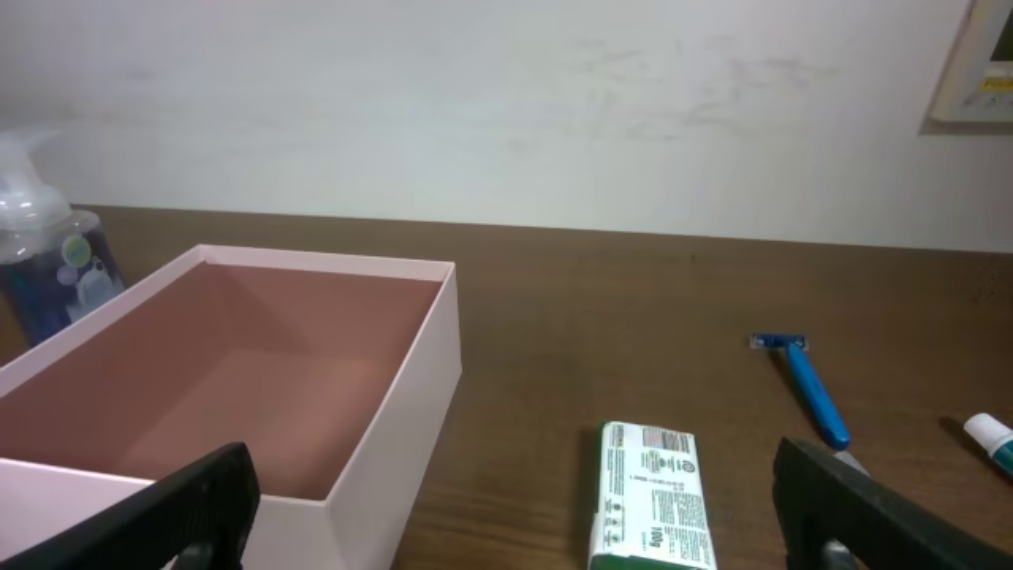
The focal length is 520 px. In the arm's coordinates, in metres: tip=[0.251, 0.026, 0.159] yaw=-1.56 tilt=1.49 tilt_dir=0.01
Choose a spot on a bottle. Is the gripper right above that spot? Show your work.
Bottle: at (60, 279)
Spot straight below the gripper: below the image
Error right in the image ≈ -0.327 m
Error up in the image ≈ 0.261 m
Image right, in the arm's axes = (cos(yaw), sin(yaw)) = (cos(-1.56), sin(-1.56)) = (0.011, -1.000)
Image up, in the arm's axes = (-sin(yaw), cos(yaw)) = (1.000, 0.011)
Move = error right * image right + error up * image up = -0.327 * (0.011, -1.000) + 0.261 * (1.000, 0.011) = (0.257, 0.330) m
New position = tip + move = (0.251, 0.026) + (0.257, 0.330) = (0.508, 0.356) m
Length of the move = sqrt(0.257^2 + 0.330^2) = 0.418 m
Lined up (within 0.02 m)? 0.418 >= 0.02, so no
